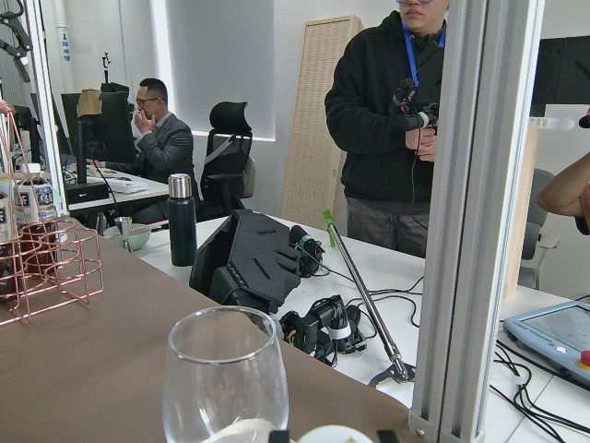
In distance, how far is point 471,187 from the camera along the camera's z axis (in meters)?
0.35

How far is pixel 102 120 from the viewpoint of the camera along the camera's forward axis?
200.0cm

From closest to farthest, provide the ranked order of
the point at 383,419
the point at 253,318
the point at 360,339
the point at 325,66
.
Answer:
the point at 253,318
the point at 383,419
the point at 360,339
the point at 325,66

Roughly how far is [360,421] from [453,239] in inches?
9.00

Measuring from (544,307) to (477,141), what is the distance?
0.76 meters

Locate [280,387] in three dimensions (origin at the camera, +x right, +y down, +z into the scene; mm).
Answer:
(-9, 98, 251)

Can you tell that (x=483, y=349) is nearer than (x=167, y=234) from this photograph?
Yes

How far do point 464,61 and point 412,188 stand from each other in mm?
956

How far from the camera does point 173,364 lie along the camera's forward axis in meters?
0.24

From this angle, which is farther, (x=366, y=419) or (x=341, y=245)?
(x=341, y=245)

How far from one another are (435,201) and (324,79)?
2.44 metres

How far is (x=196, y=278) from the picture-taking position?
2.672 ft

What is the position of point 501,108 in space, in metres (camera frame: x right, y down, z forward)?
(0.155, -0.084, 0.321)

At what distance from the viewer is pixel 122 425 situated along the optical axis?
1.485ft

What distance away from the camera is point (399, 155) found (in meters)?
1.25

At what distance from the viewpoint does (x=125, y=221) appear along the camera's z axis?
1.19 m

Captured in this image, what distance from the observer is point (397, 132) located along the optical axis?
3.810 feet

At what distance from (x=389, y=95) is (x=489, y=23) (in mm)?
959

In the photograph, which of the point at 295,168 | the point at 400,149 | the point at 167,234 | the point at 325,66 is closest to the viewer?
the point at 400,149

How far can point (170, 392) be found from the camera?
243 millimetres

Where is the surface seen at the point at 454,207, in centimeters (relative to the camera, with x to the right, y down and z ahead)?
(13.4, -1.1, 35.9)

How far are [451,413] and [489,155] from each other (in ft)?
0.80

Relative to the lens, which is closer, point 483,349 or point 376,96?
point 483,349
